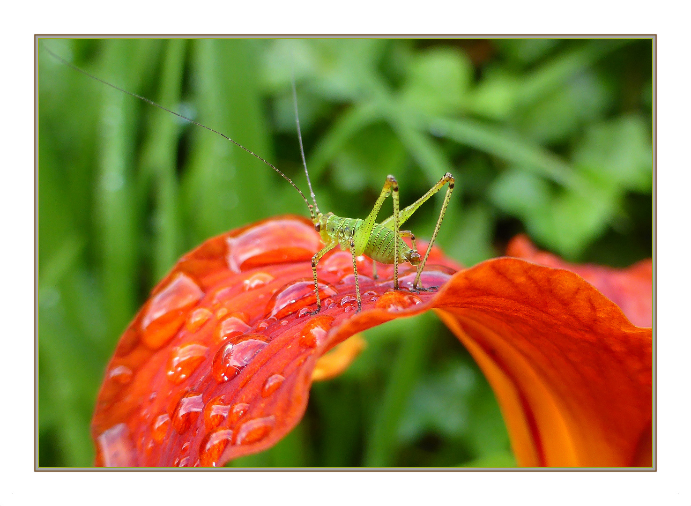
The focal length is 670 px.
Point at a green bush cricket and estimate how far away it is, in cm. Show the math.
Pixel: (340, 226)
Opposite edges: (44, 47), (426, 260)
Size in pixels = sqrt((426 - 44)^2 + (260 - 47)^2) = 437 px
Actual size ≈ 3.8 cm
Depth = focal length * actual size / size in pixels = 670 * 3.8 / 437 = 5.8 cm
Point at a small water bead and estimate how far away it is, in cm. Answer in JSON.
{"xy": [272, 247], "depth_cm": 5.7}
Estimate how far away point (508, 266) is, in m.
0.040
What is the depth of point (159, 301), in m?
0.052
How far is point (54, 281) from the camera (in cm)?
8.5
